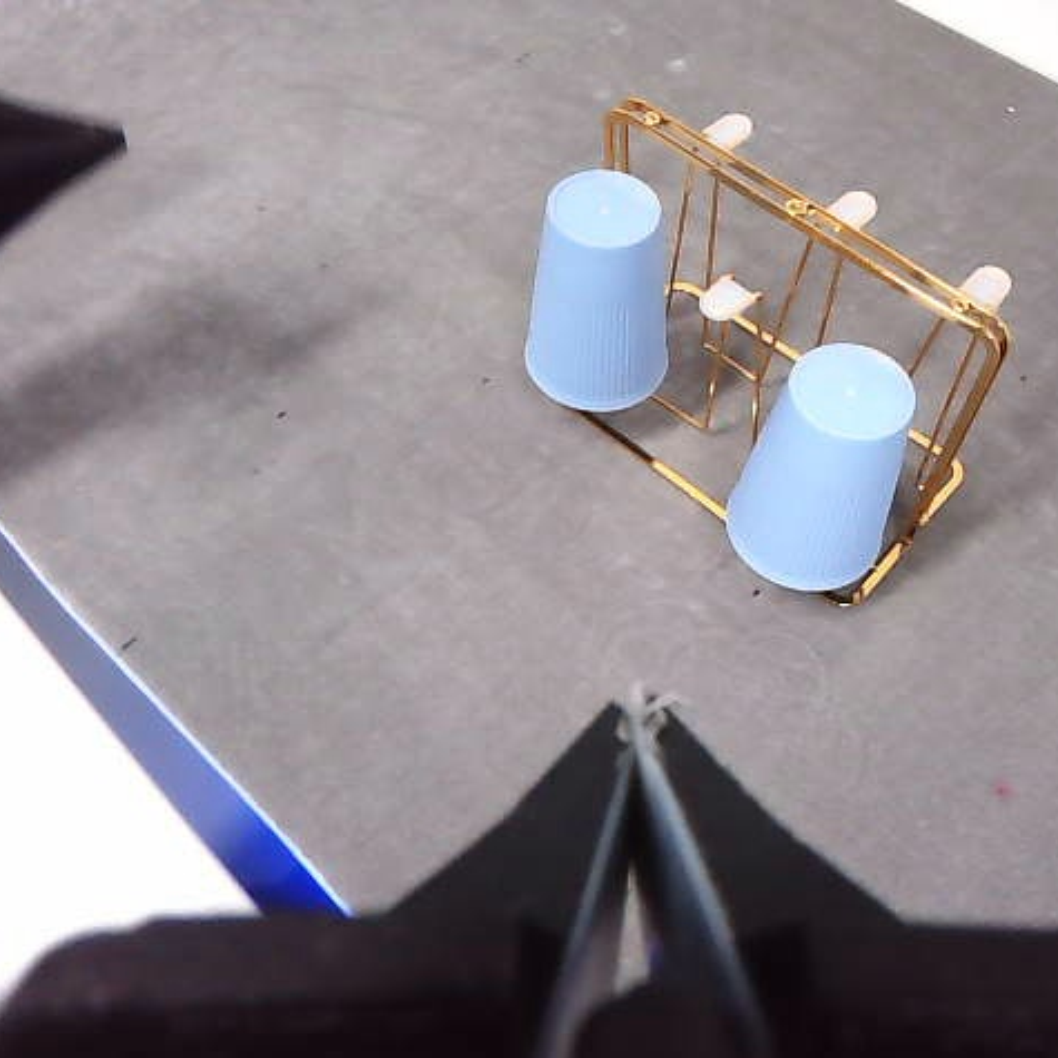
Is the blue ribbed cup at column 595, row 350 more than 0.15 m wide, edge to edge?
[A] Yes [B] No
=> [B]
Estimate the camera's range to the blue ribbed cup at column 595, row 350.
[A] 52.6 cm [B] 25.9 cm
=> [A]
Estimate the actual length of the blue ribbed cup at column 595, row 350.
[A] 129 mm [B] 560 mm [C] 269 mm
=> [A]
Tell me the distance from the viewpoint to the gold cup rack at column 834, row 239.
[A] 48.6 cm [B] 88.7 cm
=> [A]
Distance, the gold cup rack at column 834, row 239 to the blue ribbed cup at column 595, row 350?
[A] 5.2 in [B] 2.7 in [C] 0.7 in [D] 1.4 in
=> [A]
